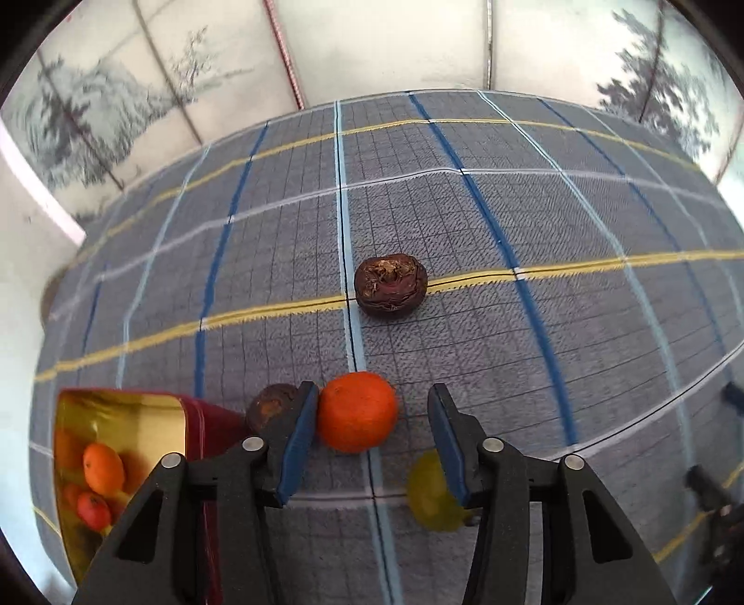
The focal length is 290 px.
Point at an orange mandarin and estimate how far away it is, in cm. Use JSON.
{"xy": [358, 412], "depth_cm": 10.4}
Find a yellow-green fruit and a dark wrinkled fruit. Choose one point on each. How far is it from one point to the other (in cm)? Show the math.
Yellow-green fruit: pixel (433, 494), depth ≈ 9.1 cm
Dark wrinkled fruit: pixel (391, 286), depth ≈ 14.4 cm
Gap across the image ≈ 8.2 cm
Depth gap = 14.4 − 9.1 = 5.3 cm
Straight-line distance = √(gap across the image² + depth gap²) = √(8.2² + 5.3²) = 9.8 cm
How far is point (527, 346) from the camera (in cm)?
14.0
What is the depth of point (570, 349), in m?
0.134
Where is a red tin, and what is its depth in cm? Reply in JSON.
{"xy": [209, 428], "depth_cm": 10.4}
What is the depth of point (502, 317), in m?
0.149
